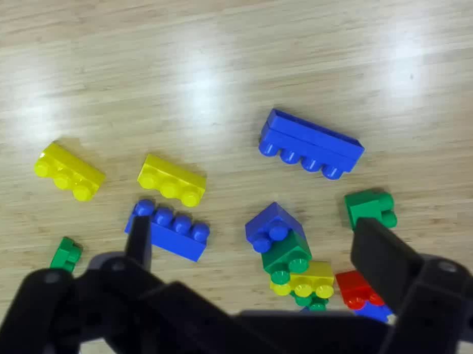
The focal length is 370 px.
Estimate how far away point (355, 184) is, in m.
0.561
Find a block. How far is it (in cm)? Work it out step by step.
Position in the image: (311, 145)
Edges: (262, 128), (355, 164)
Size in pixels = √((355 - 262)² + (164 - 128)²) = 100 px
Real size ≈ 13.6 cm
Distance from the camera = focal length · real size / size in pixels = 370 · 13.6 / 100 = 50.3 cm
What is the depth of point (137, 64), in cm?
50.2
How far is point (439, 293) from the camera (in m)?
0.094
